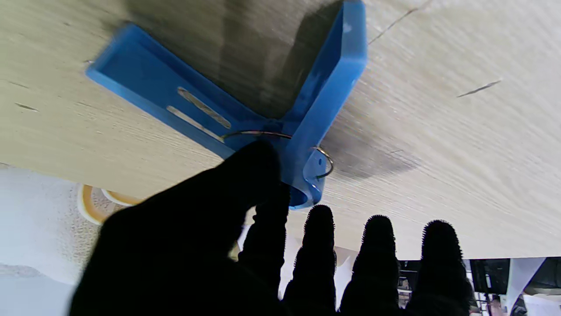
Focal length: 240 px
Q1. Depth comparison between the surface at (x=125, y=135) and the surface at (x=16, y=197): which is farther?
A1. the surface at (x=16, y=197)

Q2. what is distance of the surface at (x=410, y=117) to the camera
A2. 4.7 inches

Q3. What is the depth value of the surface at (x=158, y=57)?
A3. 4.1 inches

Q4. Please estimate how far the surface at (x=128, y=93) lies from the surface at (x=16, y=197).
A4. 17.8 inches

Q5. Please compare the surface at (x=128, y=93) and the surface at (x=199, y=170) and say which is nearer to the camera.
A5. the surface at (x=128, y=93)

